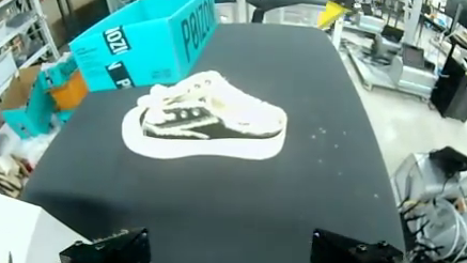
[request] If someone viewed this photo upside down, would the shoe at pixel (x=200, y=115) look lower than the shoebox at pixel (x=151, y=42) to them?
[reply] no
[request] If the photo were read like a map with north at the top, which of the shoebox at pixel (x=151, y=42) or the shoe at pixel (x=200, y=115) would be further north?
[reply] the shoebox
